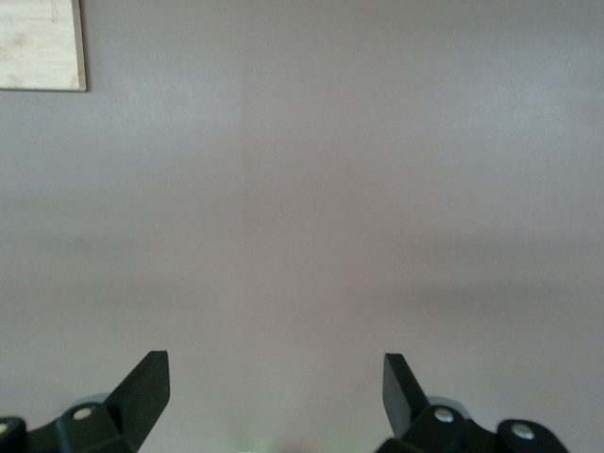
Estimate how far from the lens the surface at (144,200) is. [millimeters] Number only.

574

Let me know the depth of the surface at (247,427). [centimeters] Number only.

64.8

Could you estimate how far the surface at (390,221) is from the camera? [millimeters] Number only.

561

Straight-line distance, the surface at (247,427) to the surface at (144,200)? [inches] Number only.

17.1

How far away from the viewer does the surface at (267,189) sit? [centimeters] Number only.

56.1

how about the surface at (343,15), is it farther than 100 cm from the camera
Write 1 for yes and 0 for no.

0

